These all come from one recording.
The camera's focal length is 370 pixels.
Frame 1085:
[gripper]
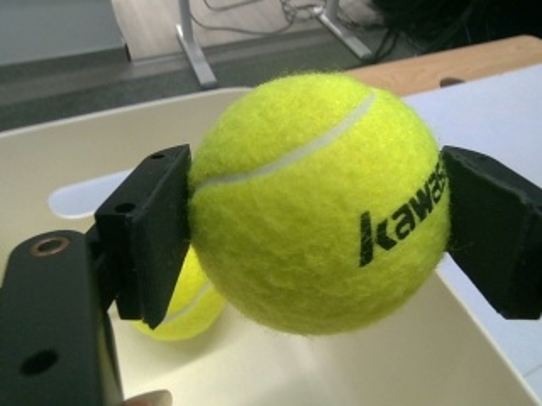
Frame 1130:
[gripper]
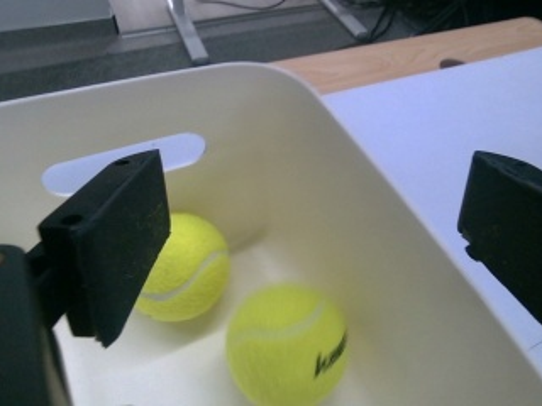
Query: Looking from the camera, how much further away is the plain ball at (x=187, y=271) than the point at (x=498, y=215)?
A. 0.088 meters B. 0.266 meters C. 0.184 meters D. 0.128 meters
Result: D
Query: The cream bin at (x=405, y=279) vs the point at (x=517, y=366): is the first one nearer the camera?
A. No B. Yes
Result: A
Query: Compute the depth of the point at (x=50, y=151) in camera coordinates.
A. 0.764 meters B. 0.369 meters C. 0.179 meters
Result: C
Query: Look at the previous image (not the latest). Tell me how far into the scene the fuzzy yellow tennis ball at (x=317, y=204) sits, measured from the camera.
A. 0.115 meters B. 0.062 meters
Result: B
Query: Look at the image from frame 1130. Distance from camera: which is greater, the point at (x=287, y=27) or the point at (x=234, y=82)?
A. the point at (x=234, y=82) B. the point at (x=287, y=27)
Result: B
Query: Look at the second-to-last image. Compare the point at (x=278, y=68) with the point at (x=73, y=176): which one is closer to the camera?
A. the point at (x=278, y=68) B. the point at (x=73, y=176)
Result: B
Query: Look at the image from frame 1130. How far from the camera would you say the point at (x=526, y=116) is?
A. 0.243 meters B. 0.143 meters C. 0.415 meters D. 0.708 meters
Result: C
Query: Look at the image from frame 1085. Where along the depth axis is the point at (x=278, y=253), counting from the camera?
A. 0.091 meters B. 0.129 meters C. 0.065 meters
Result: C
